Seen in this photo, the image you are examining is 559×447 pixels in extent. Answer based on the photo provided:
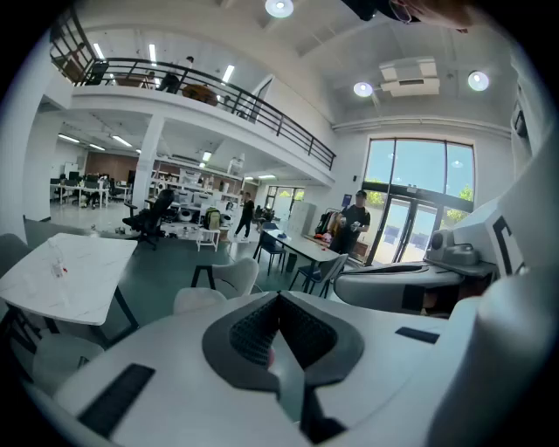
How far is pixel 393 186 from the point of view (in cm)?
323.9

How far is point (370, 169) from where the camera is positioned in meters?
3.812

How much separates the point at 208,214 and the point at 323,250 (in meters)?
2.091

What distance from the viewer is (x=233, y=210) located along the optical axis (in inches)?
130.01

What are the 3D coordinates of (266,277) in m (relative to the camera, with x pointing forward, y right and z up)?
(2.118, -0.194, -0.871)

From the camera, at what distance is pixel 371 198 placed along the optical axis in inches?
151.33

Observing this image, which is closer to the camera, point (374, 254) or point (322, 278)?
point (322, 278)

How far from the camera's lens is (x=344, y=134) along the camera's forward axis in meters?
4.379

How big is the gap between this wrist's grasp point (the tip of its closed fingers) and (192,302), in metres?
1.011

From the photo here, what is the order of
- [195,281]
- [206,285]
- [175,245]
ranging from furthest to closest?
[175,245]
[206,285]
[195,281]

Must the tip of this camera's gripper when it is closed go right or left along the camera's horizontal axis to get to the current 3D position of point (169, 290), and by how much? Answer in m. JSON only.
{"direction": "left", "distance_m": 1.278}

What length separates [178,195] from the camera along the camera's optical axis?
7.342 feet

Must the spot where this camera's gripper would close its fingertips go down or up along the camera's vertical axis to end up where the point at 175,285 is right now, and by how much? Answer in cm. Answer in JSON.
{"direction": "down", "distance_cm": 68.4}

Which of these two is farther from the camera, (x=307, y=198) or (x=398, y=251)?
(x=307, y=198)

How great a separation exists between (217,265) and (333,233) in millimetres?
3673

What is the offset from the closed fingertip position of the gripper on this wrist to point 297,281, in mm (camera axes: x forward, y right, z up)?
(2066, 320, -927)

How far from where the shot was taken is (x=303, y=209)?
5.146 m

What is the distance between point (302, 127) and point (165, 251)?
15.800 ft

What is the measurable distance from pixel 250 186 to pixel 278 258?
495.5 cm

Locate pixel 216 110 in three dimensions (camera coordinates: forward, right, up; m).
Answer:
(1.992, -1.238, 2.288)

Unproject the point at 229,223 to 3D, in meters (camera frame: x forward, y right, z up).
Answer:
(3.162, -1.219, 0.030)

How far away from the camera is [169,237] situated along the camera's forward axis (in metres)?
2.372

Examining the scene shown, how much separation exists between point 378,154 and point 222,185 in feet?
16.420

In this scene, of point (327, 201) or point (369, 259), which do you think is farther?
point (327, 201)

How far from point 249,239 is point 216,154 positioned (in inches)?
125.86

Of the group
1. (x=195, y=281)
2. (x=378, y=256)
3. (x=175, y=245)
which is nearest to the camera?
(x=195, y=281)

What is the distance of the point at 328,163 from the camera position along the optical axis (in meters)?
4.682
